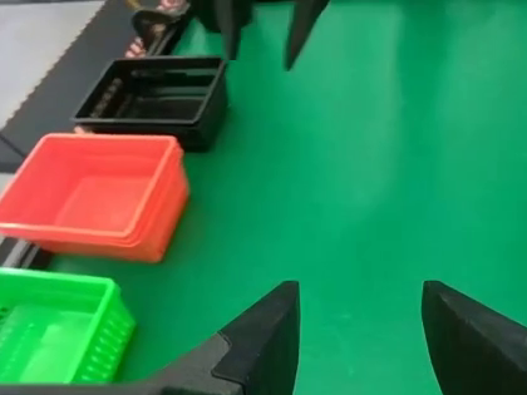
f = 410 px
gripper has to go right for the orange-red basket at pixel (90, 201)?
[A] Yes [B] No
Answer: [B]
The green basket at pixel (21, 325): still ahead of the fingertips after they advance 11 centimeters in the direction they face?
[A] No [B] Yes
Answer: [B]
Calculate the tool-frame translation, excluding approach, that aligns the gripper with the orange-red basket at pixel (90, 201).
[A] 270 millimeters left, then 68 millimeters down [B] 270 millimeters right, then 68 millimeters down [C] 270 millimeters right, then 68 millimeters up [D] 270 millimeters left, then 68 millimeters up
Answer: [A]
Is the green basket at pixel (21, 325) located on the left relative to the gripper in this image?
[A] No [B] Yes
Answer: [B]
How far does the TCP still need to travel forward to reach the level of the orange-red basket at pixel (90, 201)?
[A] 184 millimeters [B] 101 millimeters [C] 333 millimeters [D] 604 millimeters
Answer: [C]
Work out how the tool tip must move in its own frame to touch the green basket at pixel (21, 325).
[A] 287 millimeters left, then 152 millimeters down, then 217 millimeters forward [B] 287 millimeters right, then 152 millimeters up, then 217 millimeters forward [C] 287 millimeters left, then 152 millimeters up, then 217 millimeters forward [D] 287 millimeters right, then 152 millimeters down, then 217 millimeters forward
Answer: [A]
